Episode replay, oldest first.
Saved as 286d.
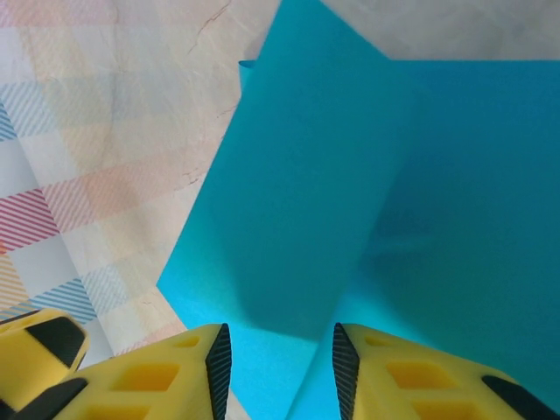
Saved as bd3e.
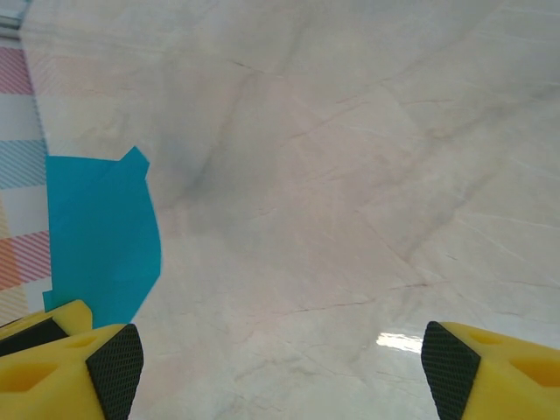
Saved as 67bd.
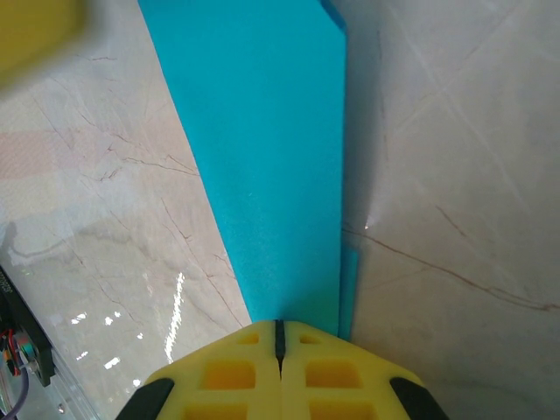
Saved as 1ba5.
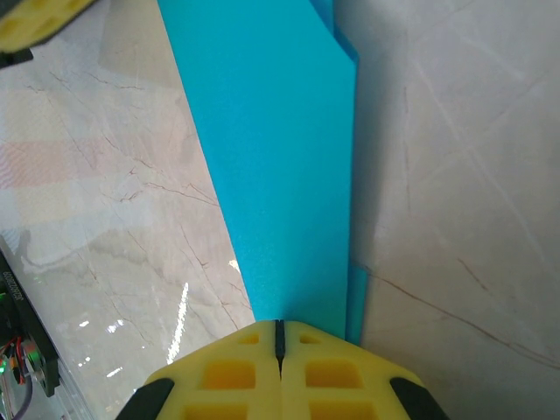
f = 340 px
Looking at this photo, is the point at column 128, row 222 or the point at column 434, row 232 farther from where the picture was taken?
Farther: the point at column 128, row 222

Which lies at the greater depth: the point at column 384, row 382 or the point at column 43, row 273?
Farther: the point at column 43, row 273

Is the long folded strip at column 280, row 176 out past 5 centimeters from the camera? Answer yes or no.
Yes

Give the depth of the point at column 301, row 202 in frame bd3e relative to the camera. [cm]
The point at column 301, row 202 in frame bd3e sits about 24.5 centimeters away.

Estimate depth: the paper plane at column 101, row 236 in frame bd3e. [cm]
It's 26.4 centimeters away.

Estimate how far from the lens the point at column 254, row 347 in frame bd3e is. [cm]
The camera is 31.4 centimeters from the point at column 254, row 347 in frame bd3e.

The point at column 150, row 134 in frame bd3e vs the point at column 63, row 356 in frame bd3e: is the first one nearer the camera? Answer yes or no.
No

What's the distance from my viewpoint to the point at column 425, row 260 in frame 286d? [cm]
About 8.2 centimeters.

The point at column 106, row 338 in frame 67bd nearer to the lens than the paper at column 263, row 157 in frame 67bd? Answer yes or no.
No

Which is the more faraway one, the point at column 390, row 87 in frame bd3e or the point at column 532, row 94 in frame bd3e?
The point at column 390, row 87 in frame bd3e, I'd say.

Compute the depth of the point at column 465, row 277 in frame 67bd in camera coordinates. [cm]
6.0 centimeters from the camera.

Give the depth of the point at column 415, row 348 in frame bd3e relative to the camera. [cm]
About 20.7 centimeters from the camera.

